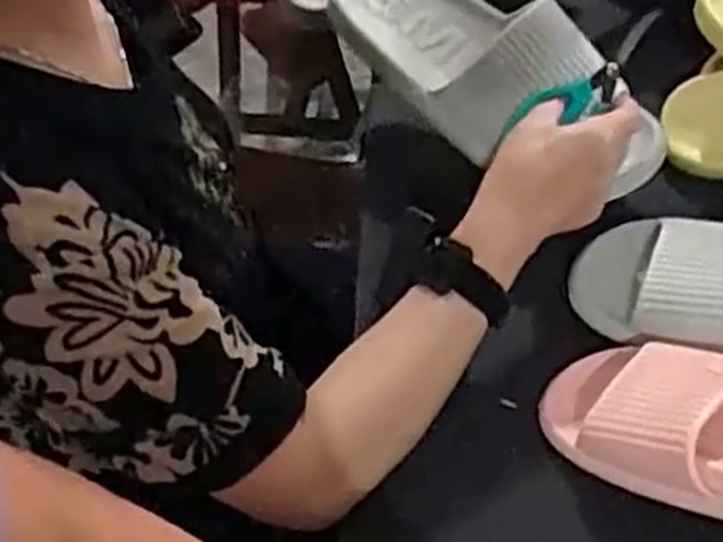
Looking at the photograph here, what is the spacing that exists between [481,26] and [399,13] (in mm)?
66

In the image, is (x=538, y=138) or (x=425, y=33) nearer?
(x=538, y=138)

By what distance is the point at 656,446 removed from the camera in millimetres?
542

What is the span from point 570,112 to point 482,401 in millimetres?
209

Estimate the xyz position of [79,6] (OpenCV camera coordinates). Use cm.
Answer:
(-15.9, -15.0, 58.1)

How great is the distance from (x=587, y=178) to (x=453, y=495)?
0.737 ft

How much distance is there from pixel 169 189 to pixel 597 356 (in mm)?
325

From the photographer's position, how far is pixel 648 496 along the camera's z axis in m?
0.569

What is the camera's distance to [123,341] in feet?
1.732

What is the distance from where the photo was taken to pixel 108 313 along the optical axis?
1.705ft

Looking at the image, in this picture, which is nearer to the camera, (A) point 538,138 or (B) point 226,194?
(A) point 538,138

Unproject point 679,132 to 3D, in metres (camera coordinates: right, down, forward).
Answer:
(0.250, -0.108, 0.735)

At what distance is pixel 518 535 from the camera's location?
58.0 cm

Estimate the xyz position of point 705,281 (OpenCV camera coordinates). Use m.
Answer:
(0.231, 0.007, 0.619)

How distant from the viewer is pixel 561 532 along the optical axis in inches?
22.71

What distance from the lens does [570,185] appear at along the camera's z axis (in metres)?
0.621

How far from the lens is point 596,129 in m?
0.616

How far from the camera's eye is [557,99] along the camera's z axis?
661 mm

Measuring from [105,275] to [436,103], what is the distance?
313 millimetres

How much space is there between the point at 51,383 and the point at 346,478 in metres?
0.181
